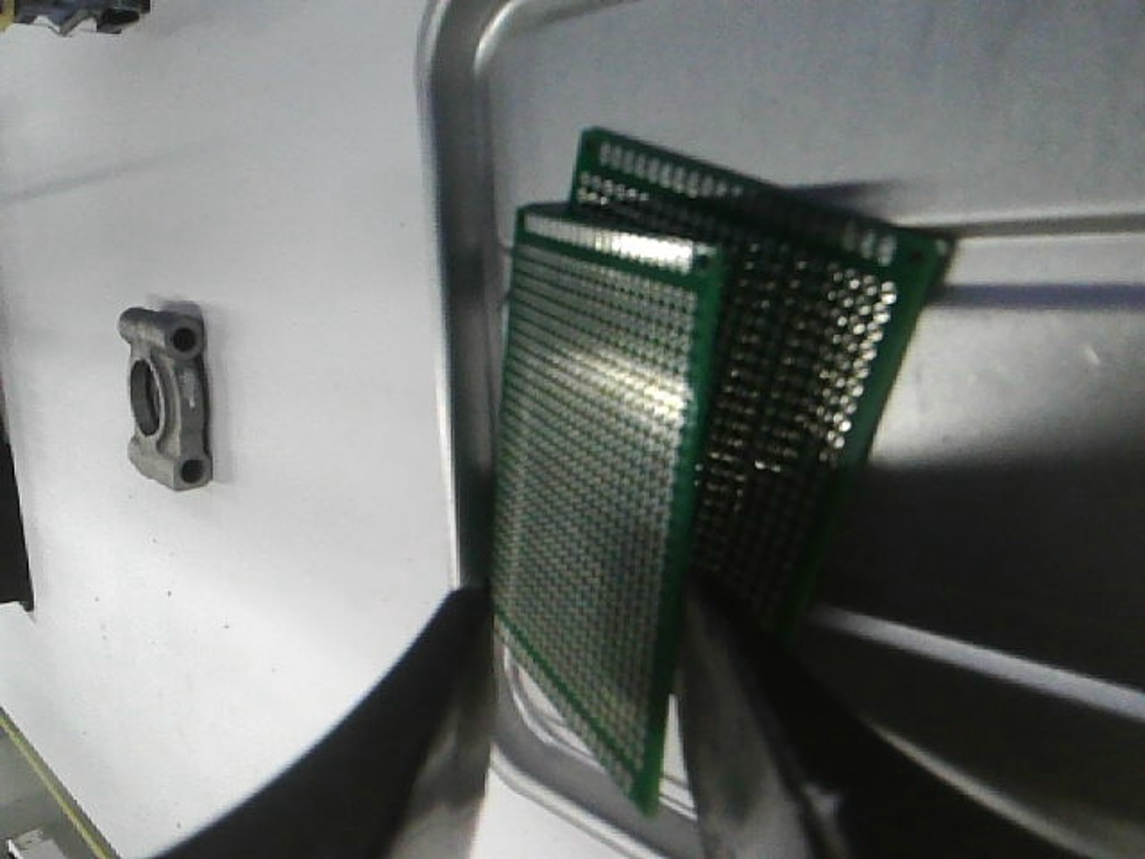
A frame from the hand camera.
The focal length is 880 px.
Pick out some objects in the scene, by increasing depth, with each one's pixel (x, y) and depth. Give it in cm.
gray metal tray: [981, 605]; 10.8 cm
gray metal bracket: [167, 378]; 26.5 cm

